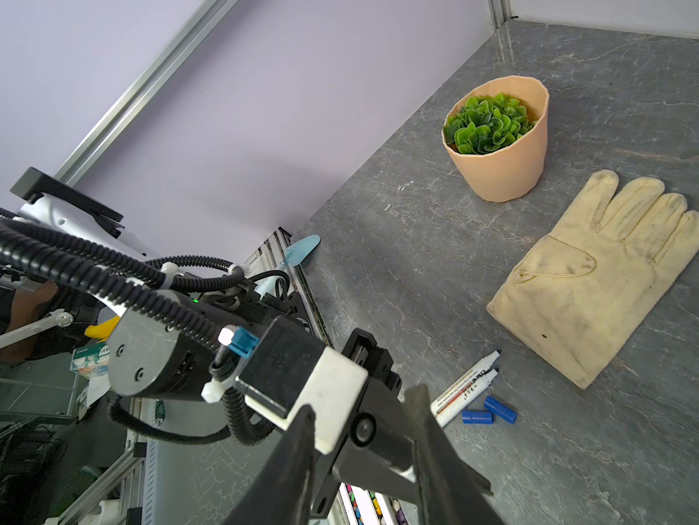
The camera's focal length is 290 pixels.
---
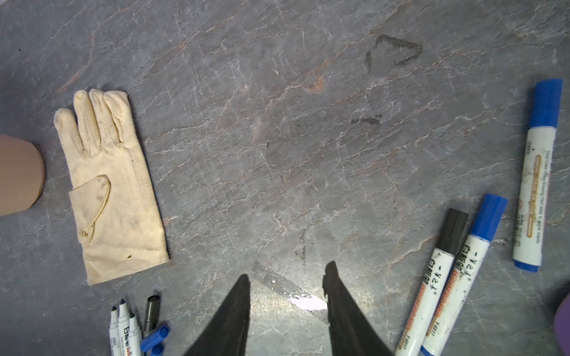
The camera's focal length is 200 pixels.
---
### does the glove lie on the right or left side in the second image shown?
left

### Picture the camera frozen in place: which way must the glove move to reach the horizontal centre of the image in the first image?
left

